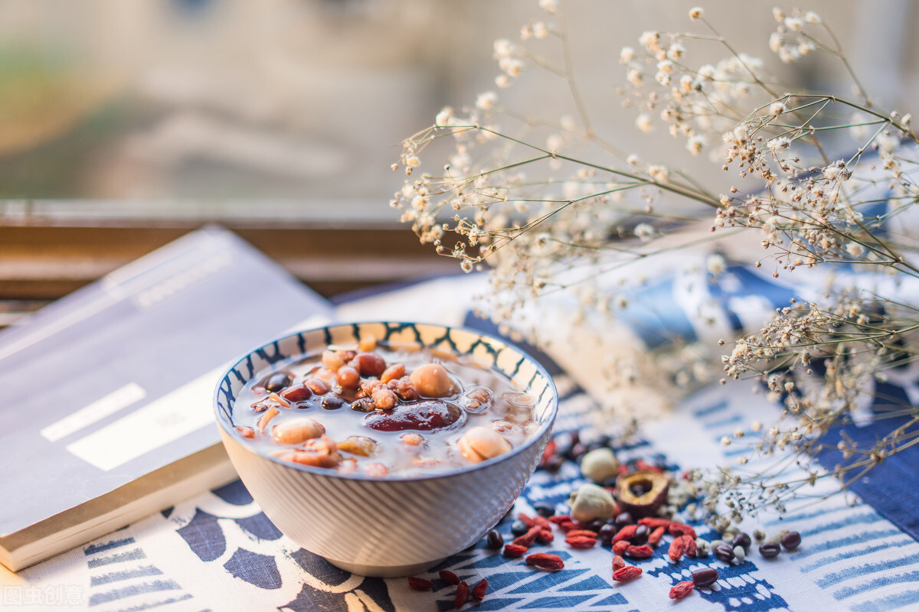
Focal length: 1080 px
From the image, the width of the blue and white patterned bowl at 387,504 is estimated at 100 mm.
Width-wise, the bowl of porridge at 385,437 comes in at 111 mm.
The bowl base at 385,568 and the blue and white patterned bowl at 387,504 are 42 mm apart.
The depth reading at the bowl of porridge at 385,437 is 371 mm.
